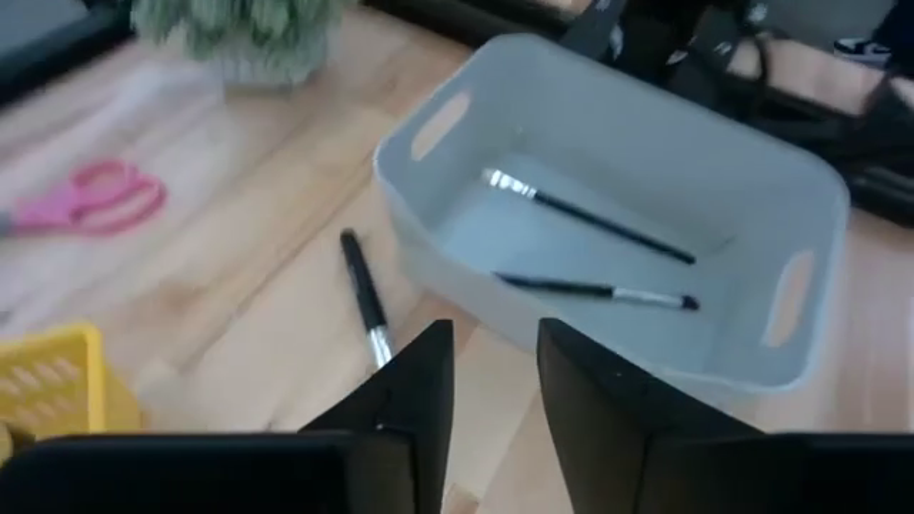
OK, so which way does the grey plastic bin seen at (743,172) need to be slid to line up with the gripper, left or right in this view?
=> left
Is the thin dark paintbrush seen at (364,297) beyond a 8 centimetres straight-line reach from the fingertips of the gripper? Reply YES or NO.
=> YES.
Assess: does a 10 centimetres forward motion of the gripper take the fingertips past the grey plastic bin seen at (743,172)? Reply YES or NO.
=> NO.
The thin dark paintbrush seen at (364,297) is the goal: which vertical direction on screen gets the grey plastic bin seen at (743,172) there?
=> down
